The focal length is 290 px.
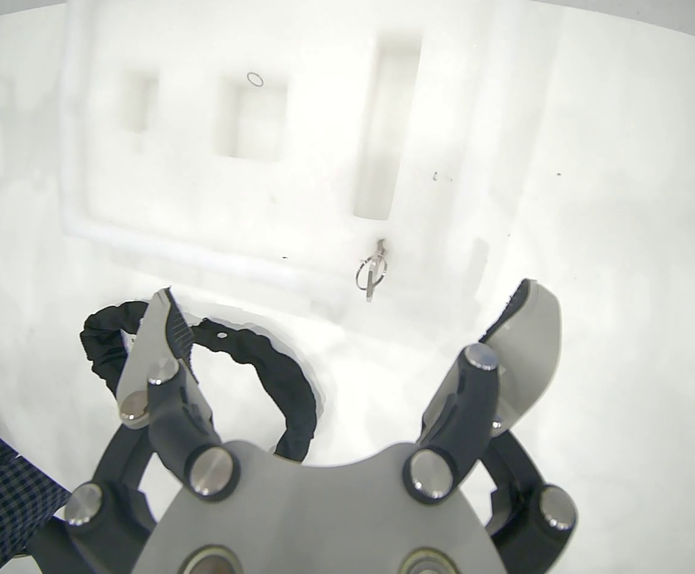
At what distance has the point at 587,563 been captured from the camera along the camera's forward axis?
0.218m

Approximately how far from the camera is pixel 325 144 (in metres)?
0.163

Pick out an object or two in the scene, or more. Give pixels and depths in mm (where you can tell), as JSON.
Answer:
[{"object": "key", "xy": [372, 274], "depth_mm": 172}, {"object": "chain lock", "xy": [293, 389]}]

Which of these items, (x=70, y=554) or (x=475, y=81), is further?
(x=70, y=554)

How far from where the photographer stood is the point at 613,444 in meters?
0.195

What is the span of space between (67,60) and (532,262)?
35.3cm

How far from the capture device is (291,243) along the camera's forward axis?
0.592 feet

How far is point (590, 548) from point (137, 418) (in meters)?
0.330

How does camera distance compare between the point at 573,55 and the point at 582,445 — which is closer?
the point at 573,55

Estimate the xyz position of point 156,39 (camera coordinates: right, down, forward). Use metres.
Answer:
(-0.125, -0.162, 0.166)

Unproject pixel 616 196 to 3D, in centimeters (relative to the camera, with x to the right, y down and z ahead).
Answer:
(15.9, -5.3, 16.4)

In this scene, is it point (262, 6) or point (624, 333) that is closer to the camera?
point (262, 6)

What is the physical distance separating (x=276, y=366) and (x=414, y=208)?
0.152 metres

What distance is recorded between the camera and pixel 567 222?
173 mm

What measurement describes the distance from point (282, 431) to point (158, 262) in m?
0.187

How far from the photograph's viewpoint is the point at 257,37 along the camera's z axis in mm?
154

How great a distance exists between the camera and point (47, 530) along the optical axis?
0.693 meters

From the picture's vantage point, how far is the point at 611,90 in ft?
0.494
